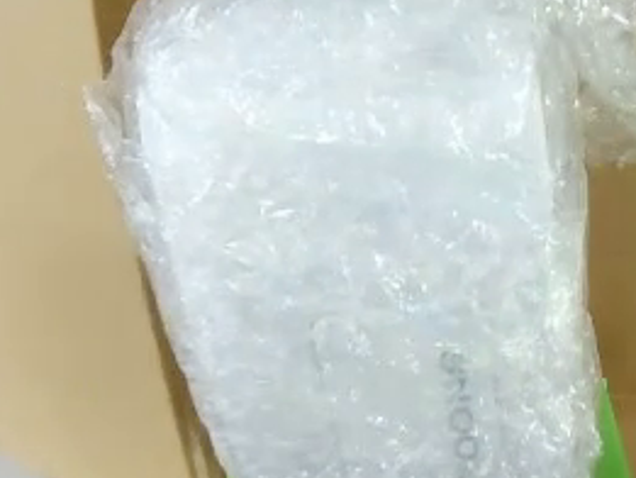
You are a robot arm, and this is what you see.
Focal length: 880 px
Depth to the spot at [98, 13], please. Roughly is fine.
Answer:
20 centimeters
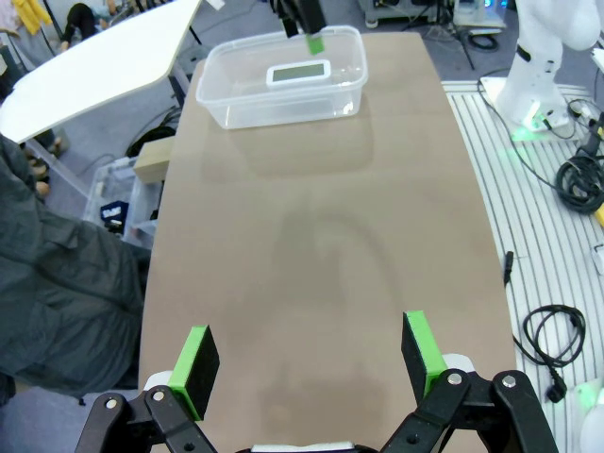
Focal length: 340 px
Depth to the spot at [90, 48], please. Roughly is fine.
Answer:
111 centimeters
